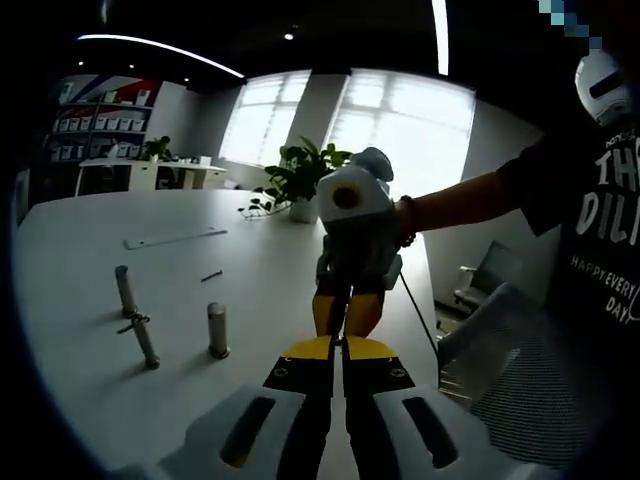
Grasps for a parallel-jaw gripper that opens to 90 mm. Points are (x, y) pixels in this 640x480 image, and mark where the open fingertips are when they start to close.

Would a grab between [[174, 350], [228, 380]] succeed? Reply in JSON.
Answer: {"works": false, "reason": "misses"}

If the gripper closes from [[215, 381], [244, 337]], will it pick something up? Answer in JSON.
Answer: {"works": false, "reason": "misses"}

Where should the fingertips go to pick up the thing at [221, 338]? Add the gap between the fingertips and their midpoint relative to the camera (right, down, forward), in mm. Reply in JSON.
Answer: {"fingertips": [[198, 329], [236, 331]], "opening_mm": 41, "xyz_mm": [-120, 90, 182]}

